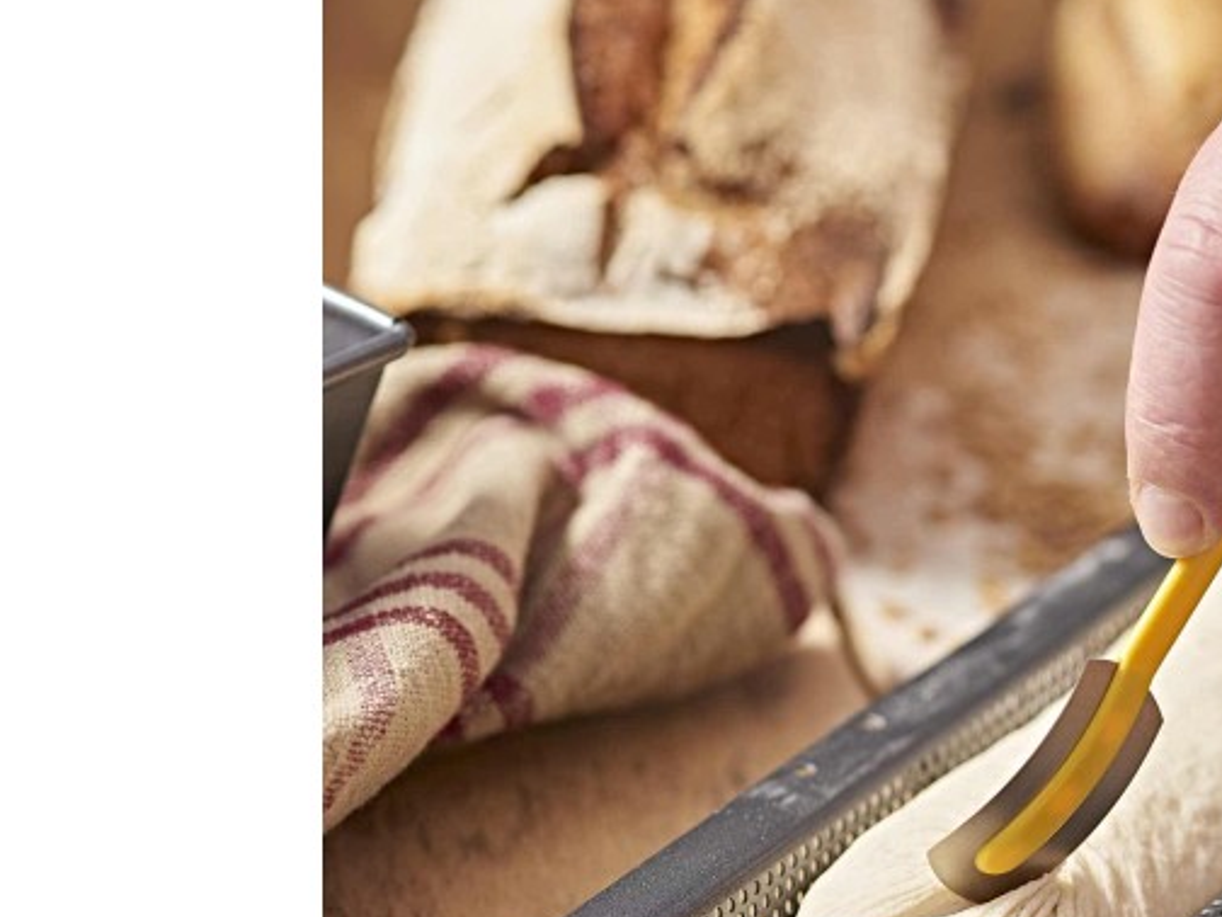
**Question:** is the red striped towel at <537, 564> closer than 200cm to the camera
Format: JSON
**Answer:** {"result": true}

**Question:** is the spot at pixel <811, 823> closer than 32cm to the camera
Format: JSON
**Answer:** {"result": false}

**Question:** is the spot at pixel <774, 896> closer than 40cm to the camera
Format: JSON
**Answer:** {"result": false}

